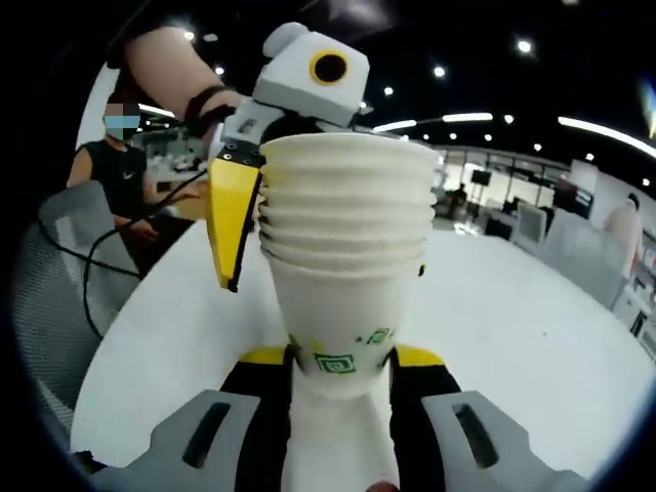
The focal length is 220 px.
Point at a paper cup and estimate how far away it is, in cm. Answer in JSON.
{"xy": [329, 261], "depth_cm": 6.7}
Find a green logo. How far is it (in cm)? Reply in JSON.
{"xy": [335, 364], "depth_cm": 8.9}
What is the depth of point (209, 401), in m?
0.051
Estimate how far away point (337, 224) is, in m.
0.064
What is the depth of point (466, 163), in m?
4.725
